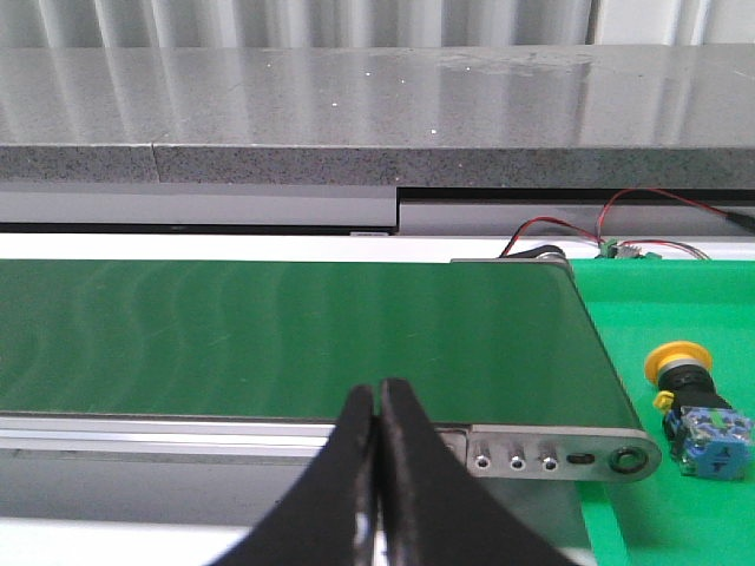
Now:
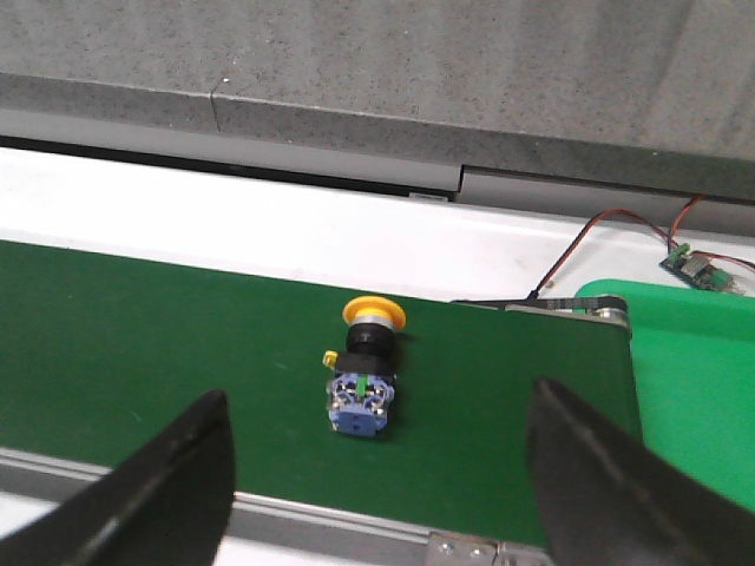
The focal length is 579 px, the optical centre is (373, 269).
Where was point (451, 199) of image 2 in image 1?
[391, 233]
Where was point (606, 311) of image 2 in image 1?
[545, 255]
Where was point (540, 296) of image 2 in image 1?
hidden
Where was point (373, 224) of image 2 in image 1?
[317, 253]
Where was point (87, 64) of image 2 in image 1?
[32, 135]
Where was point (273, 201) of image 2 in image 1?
[216, 245]
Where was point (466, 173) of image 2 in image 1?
[402, 204]
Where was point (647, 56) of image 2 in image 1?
[546, 103]
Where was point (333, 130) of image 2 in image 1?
[271, 166]
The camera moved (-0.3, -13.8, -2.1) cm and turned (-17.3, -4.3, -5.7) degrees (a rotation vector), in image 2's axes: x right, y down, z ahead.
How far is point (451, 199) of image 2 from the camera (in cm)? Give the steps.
Same point in image 1: (391, 233)
Lens distortion: small
Corrected for the turn = (391, 233) rotated by (17.3, 4.3, 5.7) degrees = (451, 52)
Shift in y = 52 − 199 = -147 px
Pixels from centre = 52 − 269 = -217 px
Depth = (focal length × move down − pixels from centre × move ahead) / shift = (579 × (-13.8) − (-217) × (-2.1)) / (-147) = (-7990.2 − 455.7) / (-147) = -8445.9 / (-147) = 57.5 cm
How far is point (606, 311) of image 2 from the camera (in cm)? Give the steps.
Same point in image 1: (545, 255)
Lens distortion: small
Corrected for the turn = (545, 255) rotated by (17.3, 4.3, 5.7) degrees = (614, 92)
Shift in y = 92 − 311 = -219 px
Pixels from centre = 92 − 269 = -177 px
Depth = (focal length × move down − pixels from centre × move ahead) / shift = (579 × (-13.8) − (-177) × (-2.1)) / (-219) = (-7990.2 − 371.7) / (-219) = -8361.9 / (-219) = 38.2 cm
